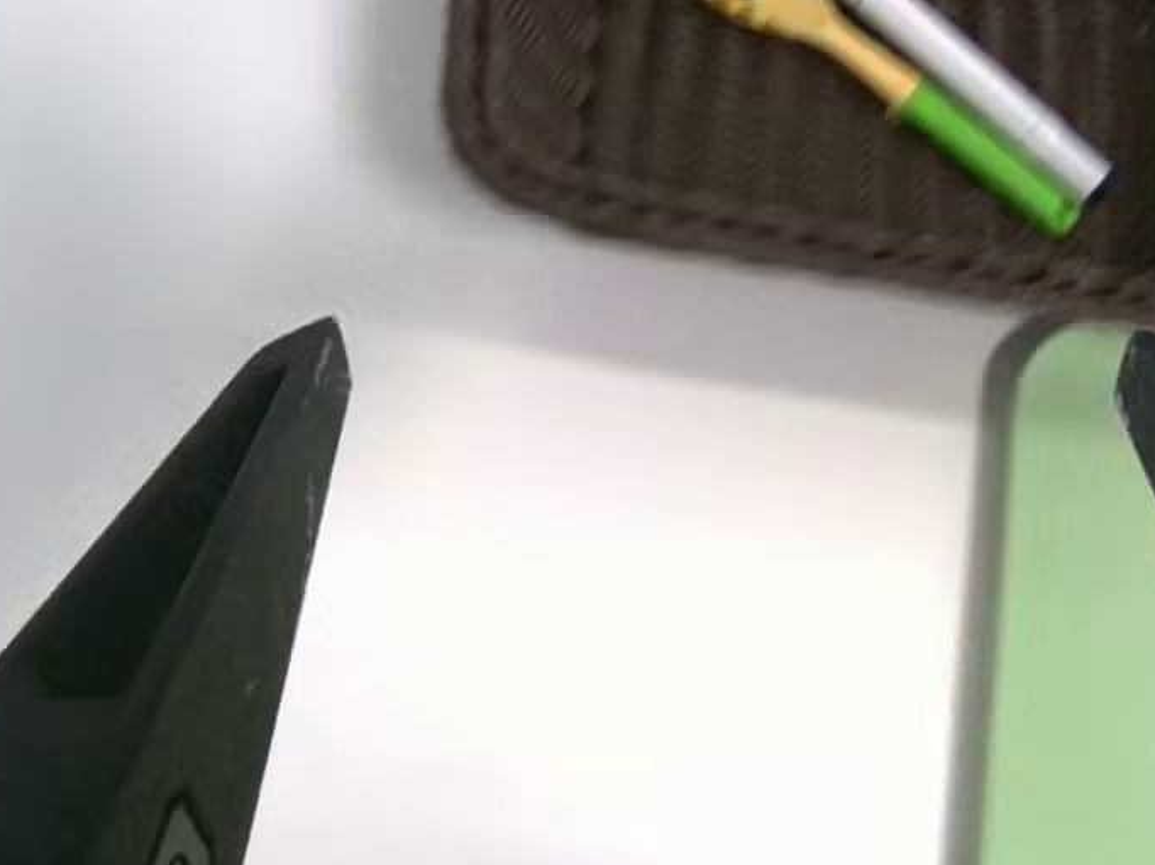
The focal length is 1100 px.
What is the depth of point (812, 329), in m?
0.411
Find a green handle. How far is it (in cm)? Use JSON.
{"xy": [932, 109], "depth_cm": 41.4}
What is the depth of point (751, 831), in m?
0.362
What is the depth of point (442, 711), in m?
0.365
